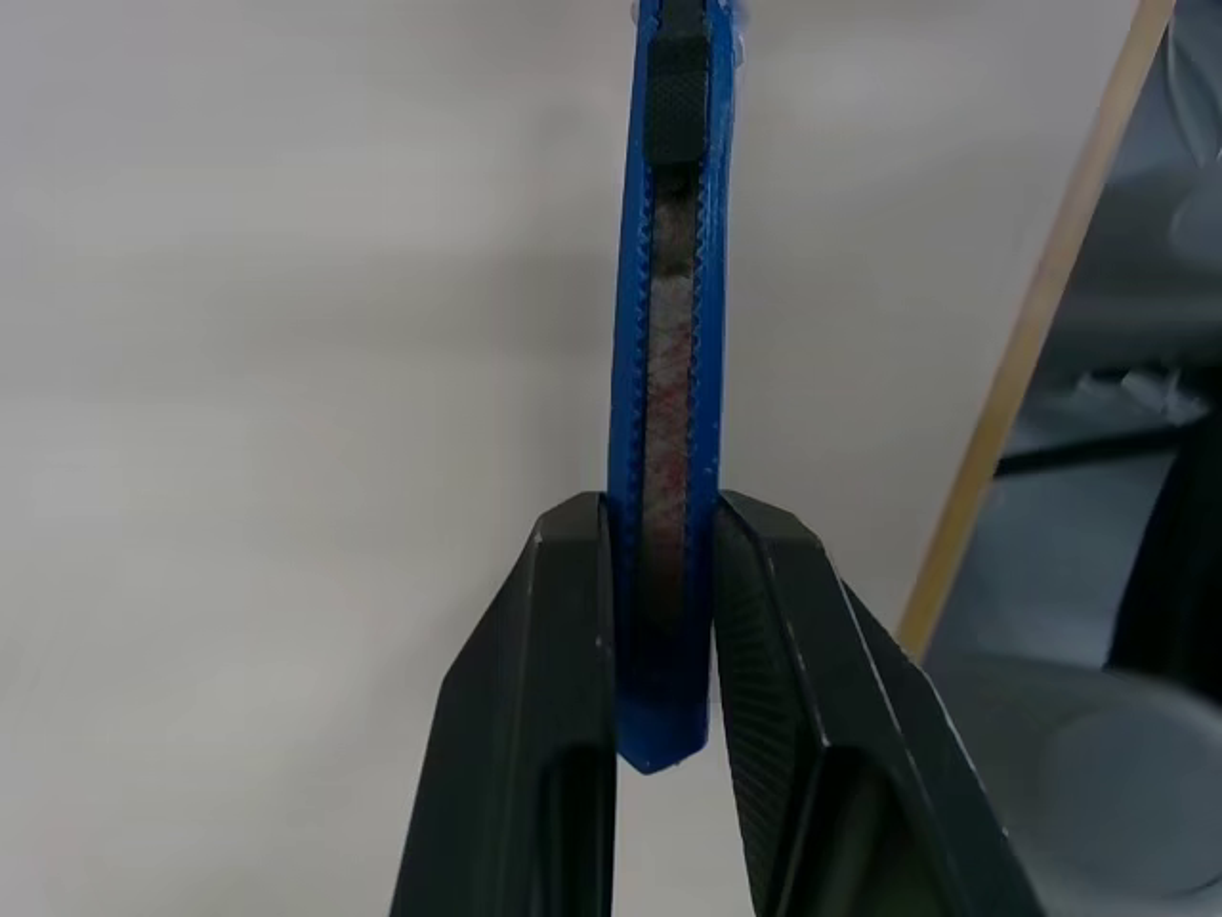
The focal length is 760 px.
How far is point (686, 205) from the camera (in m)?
0.092
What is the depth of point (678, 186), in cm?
9.3
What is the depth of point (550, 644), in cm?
6.5
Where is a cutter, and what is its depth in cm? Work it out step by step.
Location: (667, 344)
Edges: (611, 383), (722, 388)
Size in pixels = √((722 - 611)² + (388 - 383)²) = 111 px
Real size ≈ 1.3 cm
Depth = focal length × real size / size in pixels = 760 × 1.3 / 111 = 8.9 cm
